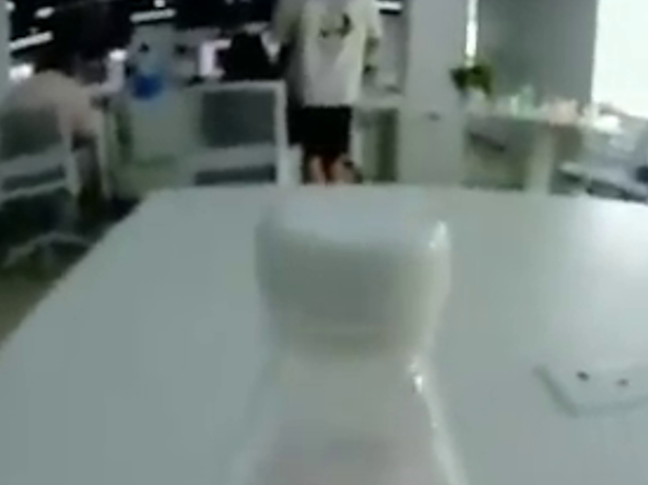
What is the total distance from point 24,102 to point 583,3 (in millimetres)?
4462

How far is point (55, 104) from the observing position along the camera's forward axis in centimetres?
225.5

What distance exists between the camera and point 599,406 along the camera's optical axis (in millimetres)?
290

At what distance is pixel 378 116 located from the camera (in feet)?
9.649

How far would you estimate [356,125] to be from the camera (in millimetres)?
2825

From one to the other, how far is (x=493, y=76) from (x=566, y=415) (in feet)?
11.372

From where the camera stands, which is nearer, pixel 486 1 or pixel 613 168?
pixel 613 168

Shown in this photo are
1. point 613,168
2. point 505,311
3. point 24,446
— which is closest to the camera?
point 24,446

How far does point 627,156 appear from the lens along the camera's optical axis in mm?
2301

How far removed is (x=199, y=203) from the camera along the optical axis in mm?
769

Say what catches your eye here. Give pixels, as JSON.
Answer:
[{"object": "bottle", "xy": [347, 467]}]

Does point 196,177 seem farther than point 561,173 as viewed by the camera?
No

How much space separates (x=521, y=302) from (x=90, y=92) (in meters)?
2.780

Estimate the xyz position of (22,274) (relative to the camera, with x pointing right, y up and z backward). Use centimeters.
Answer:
(-177.3, -10.0, -257.0)

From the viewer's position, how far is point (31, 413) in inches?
11.23

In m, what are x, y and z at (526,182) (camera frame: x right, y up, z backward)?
(1.384, 0.461, -3.270)

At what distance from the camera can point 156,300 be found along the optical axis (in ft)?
1.450

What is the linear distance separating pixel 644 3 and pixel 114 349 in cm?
423.9
